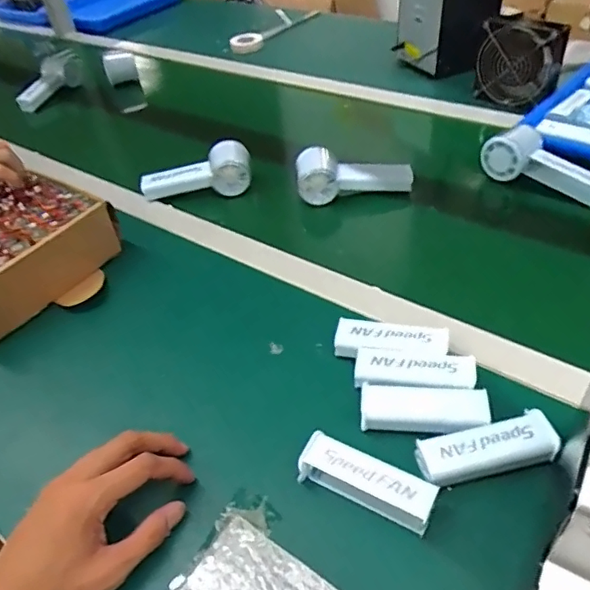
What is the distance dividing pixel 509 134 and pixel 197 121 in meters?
0.661

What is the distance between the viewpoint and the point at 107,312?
60.0 centimetres

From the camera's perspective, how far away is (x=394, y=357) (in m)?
0.473

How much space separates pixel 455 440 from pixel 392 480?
6.0 centimetres

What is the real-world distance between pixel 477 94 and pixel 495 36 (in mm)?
97

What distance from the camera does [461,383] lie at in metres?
0.446

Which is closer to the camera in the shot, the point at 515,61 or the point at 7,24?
the point at 515,61

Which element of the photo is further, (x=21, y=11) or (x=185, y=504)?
(x=21, y=11)

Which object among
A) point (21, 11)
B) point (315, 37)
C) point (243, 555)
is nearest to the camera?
point (243, 555)

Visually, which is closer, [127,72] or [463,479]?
[463,479]

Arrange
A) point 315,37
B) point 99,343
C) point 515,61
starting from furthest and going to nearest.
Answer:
1. point 315,37
2. point 515,61
3. point 99,343

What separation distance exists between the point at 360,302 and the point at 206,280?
0.182 metres

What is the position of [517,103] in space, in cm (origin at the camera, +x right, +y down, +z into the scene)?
(35.1, -30.1, 84.1)

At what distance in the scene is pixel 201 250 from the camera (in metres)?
0.658

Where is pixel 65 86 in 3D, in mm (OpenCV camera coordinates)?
(-452, -411, 1053)

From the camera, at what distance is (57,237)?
0.577m

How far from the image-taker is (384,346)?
0.485m

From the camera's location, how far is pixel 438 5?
0.881m

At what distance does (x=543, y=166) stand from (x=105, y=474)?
0.605 m

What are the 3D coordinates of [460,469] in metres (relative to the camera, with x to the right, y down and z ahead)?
(0.124, 0.131, 0.398)

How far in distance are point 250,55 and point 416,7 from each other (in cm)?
39.9

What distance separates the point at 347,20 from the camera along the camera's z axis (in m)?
1.295

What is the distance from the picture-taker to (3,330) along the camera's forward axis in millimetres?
564
